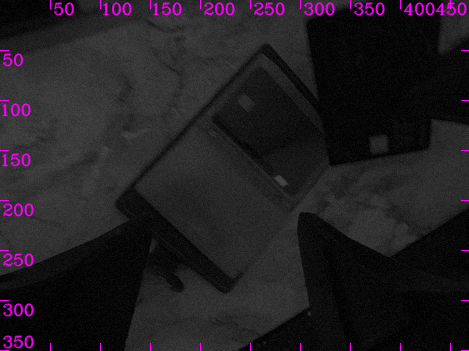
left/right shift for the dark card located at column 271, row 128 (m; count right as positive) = 0.031
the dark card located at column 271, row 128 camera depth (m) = 0.234
